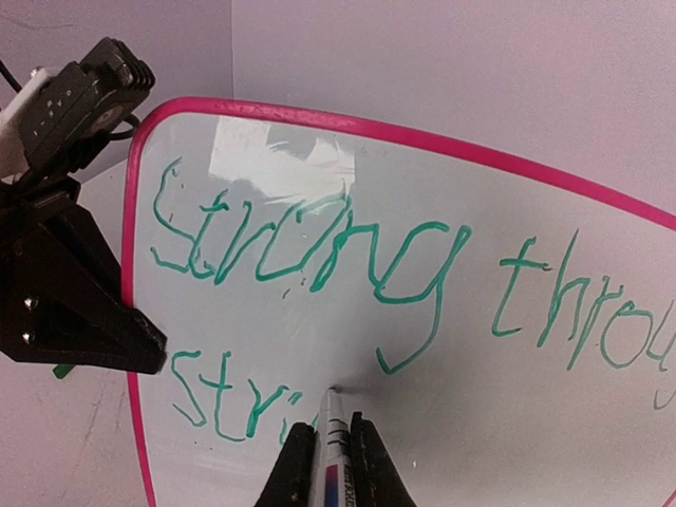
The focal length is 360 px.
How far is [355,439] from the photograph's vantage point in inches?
3.28

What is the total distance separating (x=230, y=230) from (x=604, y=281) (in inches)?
5.73

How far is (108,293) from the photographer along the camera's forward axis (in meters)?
0.135

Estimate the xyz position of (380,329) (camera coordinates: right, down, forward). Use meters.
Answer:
(0.018, 0.027, 0.131)

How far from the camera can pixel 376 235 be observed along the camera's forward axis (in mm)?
123

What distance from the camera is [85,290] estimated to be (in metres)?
0.125

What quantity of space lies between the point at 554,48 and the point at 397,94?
24.7 centimetres

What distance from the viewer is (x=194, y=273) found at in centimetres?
13.6

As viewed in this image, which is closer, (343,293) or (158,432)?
(343,293)

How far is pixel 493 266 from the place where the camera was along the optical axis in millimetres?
120

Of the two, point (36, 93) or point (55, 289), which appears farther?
point (55, 289)

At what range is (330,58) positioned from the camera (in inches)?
21.56

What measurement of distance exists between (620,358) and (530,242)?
0.074 metres

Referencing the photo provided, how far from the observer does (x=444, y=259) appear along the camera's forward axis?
0.122 meters

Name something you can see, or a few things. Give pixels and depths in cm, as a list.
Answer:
- whiteboard (549, 423): 13.0 cm
- marker (329, 407): 11.2 cm

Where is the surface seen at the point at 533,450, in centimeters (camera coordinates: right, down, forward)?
(9.4, 9.1, 13.4)

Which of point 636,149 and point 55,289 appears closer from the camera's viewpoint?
point 55,289
